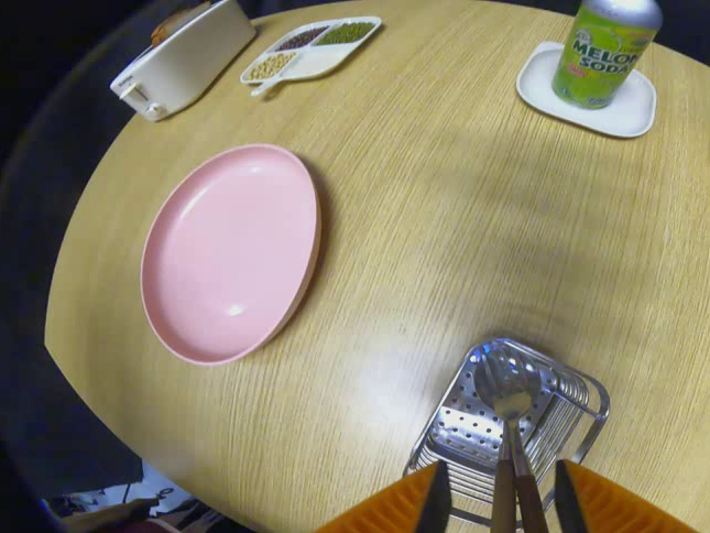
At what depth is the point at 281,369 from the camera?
0.900 ft

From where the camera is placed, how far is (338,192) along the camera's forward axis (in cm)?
29.9

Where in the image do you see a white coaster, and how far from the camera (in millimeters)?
(637, 110), 236 millimeters

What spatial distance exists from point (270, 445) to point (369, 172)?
26.7 centimetres

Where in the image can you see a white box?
(184, 60)

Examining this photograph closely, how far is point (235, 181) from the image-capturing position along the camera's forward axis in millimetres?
330

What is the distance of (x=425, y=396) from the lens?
0.234m

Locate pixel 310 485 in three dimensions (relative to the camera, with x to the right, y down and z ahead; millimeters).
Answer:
(-55, 194, 246)

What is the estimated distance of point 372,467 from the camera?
0.233 meters

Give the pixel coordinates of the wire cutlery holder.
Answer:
[458,432]

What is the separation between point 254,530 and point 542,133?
497 mm

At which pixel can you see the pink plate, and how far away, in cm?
(230, 251), 31.3 cm

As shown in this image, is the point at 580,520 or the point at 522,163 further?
the point at 522,163

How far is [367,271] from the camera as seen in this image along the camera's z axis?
272 millimetres

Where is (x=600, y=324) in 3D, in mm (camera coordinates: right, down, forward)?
(170, 44, 207)

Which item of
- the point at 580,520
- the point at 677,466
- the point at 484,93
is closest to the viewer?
the point at 580,520

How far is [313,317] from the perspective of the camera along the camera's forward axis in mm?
276

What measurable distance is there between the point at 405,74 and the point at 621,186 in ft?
0.806

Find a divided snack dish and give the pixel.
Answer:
(312, 51)

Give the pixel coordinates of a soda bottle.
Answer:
[609, 42]

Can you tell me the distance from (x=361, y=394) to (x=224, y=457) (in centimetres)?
16.6

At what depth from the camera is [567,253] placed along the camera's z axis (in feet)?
0.749

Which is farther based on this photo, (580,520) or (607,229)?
(607,229)
